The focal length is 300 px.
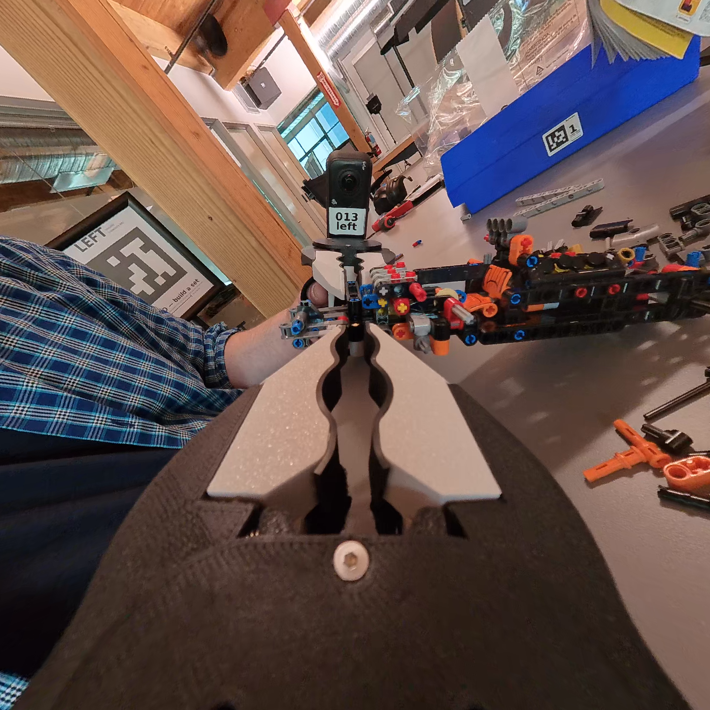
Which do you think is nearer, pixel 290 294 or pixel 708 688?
pixel 708 688

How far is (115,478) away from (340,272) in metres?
0.234

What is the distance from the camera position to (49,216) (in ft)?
9.066

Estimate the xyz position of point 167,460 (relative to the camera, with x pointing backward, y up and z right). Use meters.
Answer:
(-0.258, -0.092, -0.163)

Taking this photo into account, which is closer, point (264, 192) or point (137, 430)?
point (137, 430)

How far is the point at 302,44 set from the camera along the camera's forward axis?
3.948 m

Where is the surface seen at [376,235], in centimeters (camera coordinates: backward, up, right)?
(-85.9, 34.5, 6.1)

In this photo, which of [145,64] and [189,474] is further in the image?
[145,64]

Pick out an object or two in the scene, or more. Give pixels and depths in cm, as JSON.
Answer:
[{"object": "smooth grey table", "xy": [576, 384], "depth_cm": 17.4}, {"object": "knobbly plastic lego model", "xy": [538, 303], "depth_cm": 14.9}]

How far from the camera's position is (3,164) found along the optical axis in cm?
223.3

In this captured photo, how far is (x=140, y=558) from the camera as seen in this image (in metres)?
0.053

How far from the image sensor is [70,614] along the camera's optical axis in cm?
17.8

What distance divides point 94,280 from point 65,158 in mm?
3637

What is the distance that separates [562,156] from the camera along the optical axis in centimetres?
40.8

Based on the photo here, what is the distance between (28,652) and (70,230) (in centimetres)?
83.3

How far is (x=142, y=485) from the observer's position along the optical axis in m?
0.240

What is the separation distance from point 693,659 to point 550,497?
0.091 m

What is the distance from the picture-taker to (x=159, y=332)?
1.267 feet
